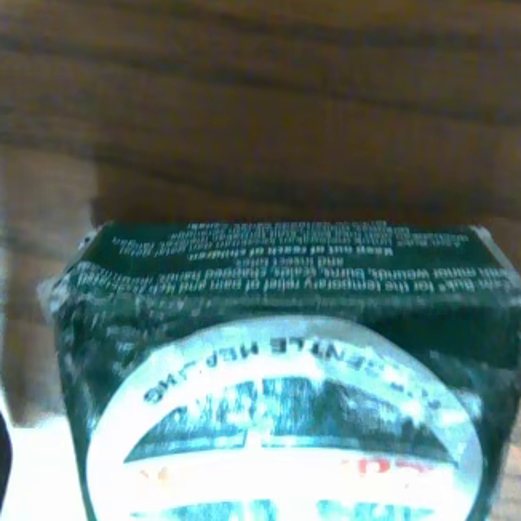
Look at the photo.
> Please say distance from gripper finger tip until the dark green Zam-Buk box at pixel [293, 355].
Close to 3.9 centimeters.
